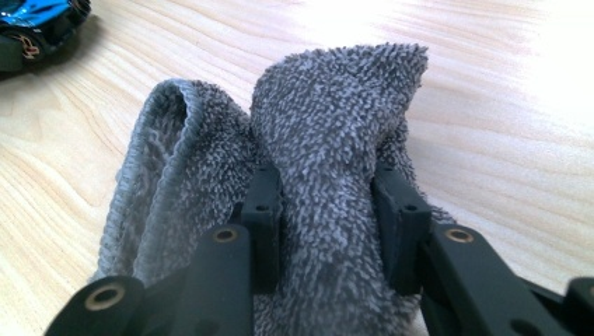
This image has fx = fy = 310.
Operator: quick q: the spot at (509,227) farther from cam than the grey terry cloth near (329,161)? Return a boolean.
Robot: True
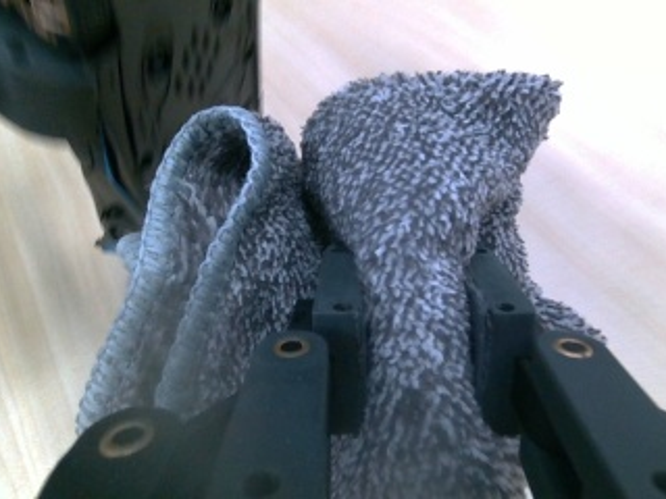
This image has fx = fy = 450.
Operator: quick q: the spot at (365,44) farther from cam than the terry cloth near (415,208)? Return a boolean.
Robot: True
